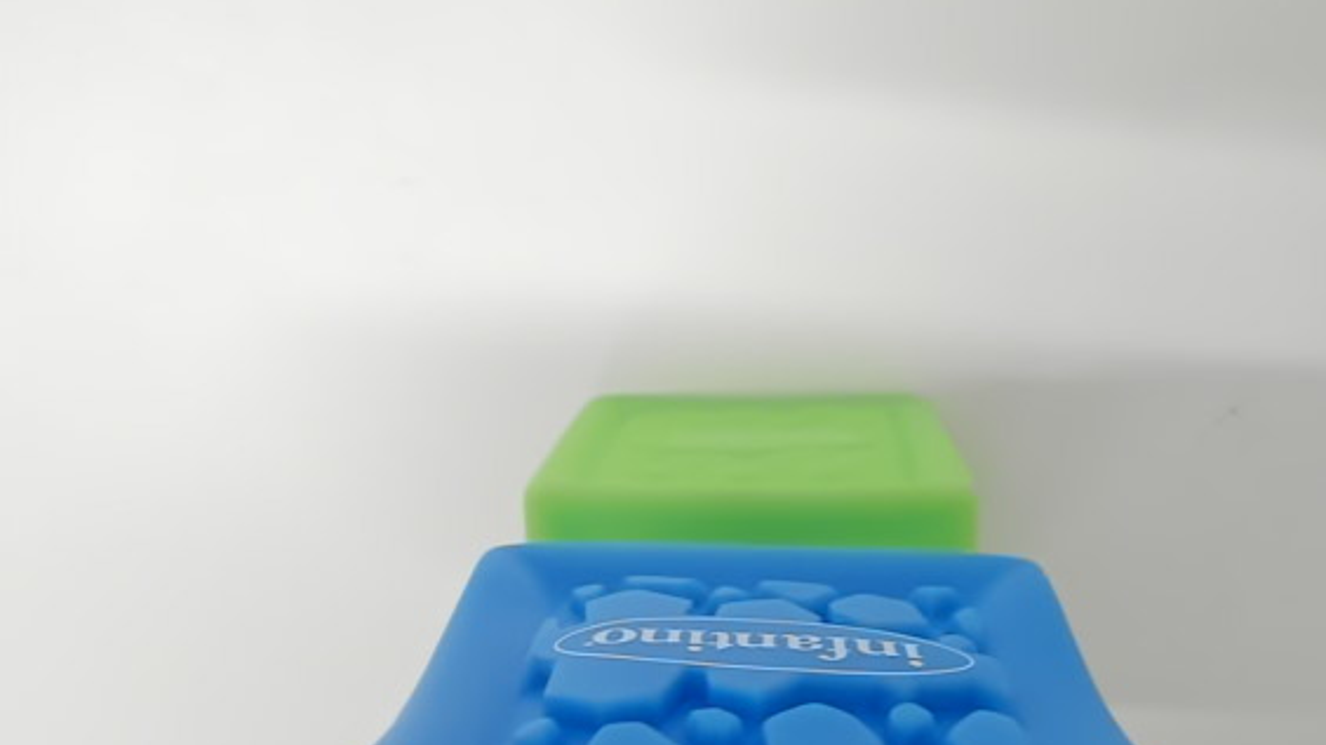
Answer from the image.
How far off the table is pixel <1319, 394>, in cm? 0.0 cm
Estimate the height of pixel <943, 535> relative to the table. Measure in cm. 5.2 cm
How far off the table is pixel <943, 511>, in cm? 5.2 cm
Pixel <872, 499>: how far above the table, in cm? 5.2 cm
